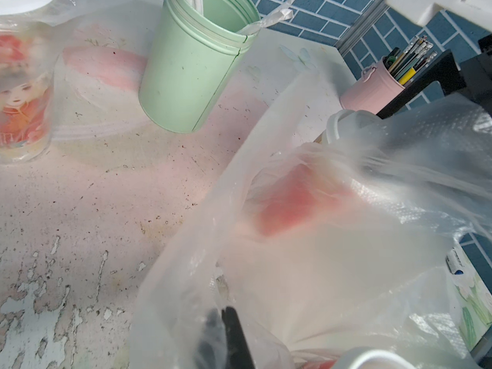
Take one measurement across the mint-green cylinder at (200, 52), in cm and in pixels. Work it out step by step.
Actual size ≈ 9.9 cm
Endpoints: (154, 40), (238, 62)
Size in pixels = √((238 - 154)² + (62 - 40)²) = 87 px
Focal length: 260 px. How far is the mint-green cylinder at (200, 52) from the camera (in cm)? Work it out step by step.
Distance = focal length × actual size / size in pixels = 260 × 9.9 / 87 = 29.6 cm
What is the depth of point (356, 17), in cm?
77.3
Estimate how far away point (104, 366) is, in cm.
22.1
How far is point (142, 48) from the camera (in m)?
0.414
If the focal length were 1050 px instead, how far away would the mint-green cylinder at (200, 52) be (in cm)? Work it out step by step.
Distance = focal length × actual size / size in pixels = 1050 × 9.9 / 87 = 119.5 cm
